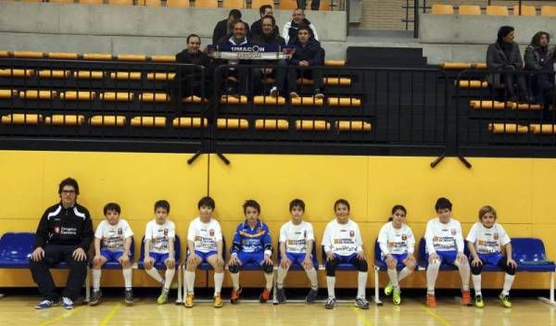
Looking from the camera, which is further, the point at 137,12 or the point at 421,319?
the point at 137,12

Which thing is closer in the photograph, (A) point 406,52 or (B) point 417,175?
(B) point 417,175

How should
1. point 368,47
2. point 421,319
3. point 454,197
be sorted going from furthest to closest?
point 368,47 → point 454,197 → point 421,319

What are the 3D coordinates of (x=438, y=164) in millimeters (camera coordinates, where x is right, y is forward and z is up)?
(2118, 9164, -18)

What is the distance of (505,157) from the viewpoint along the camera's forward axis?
9.21 meters

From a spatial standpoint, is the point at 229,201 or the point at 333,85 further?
the point at 333,85

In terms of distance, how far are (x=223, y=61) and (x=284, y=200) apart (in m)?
2.38

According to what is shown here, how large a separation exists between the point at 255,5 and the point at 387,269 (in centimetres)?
759

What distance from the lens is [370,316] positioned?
7992 millimetres

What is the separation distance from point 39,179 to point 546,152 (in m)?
6.65

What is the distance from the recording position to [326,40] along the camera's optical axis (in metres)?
13.9

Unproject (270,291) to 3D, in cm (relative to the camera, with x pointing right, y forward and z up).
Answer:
(-10, 870, -161)

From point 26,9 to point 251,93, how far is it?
21.3ft

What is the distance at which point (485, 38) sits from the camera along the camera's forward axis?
46.1 ft

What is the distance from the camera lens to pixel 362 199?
9.15 meters

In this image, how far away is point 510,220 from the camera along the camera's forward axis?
9258mm

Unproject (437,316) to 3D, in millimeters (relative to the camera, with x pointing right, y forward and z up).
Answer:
(1844, 8023, -1769)

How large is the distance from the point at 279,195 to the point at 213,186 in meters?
0.87

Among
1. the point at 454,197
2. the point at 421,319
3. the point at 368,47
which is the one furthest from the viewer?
the point at 368,47

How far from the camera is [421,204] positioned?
9.17 m

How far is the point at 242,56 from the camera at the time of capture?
9.77 m

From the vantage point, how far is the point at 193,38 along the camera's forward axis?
10156mm

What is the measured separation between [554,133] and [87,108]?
6469 mm
